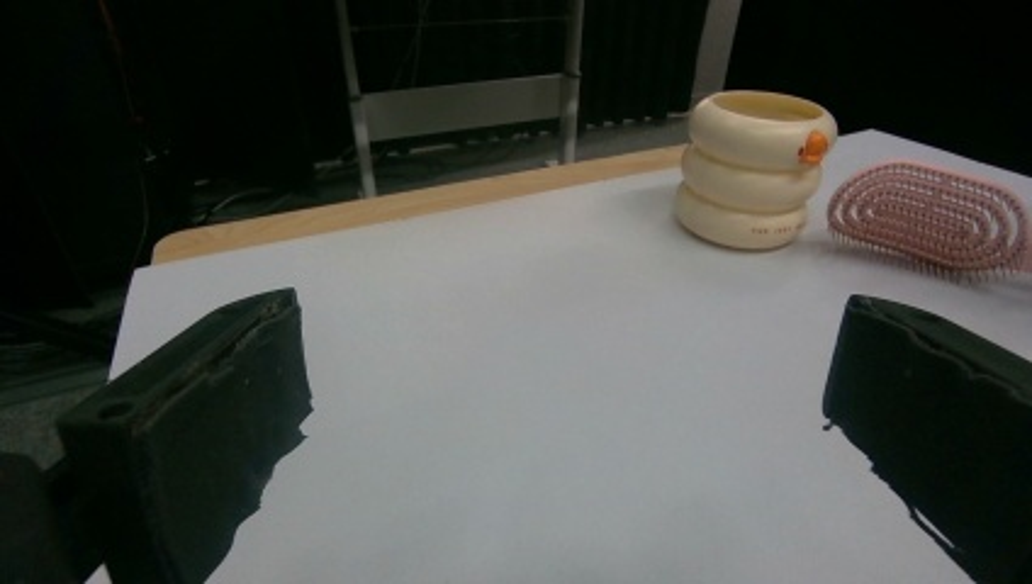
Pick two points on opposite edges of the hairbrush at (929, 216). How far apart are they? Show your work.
Physical size ≈ 6.3 cm
Edges: (918, 259), (943, 170)
Size in pixels = √((943 - 918)² + (259 - 170)²) = 92 px
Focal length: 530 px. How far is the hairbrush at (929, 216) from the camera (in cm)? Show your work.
Distance = focal length · physical size / size in pixels = 530 · 6.3 / 92 = 36.3 cm
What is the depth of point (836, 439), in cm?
25.7
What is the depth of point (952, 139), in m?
1.175
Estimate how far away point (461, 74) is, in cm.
195.3
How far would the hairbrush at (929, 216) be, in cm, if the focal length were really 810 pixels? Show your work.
Distance = focal length · physical size / size in pixels = 810 · 6.3 / 92 = 55.5 cm
